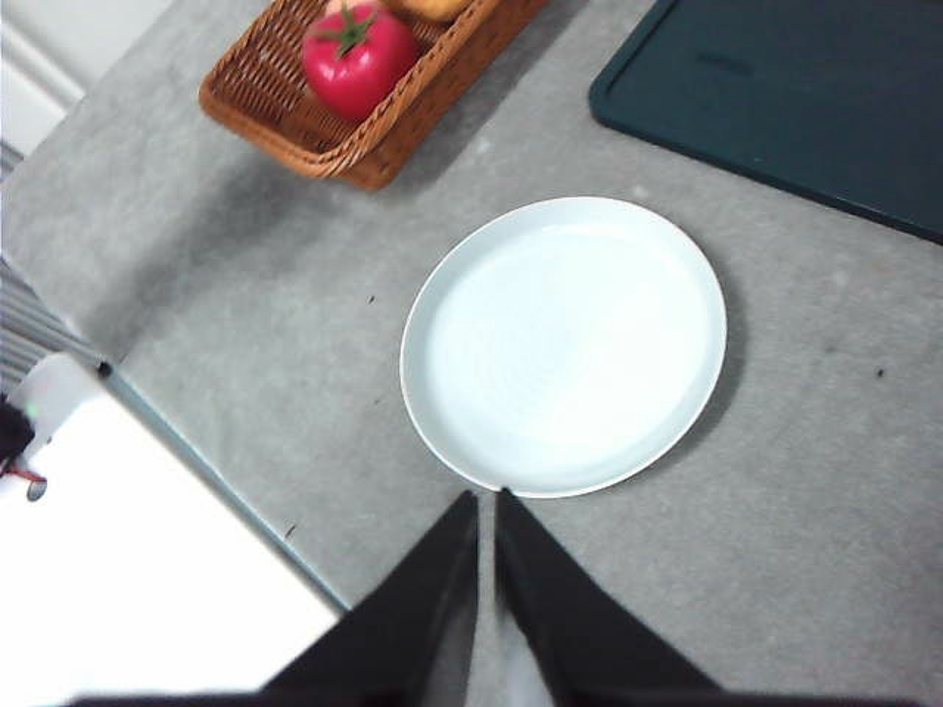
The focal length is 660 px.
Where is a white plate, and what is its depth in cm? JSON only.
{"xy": [565, 338], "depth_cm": 38.2}
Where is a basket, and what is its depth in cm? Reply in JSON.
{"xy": [254, 92], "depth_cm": 53.9}
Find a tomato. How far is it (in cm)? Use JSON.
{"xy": [358, 50], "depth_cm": 47.0}
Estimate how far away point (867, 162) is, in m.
0.360
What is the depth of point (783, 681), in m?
0.282
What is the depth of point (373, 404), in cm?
41.3
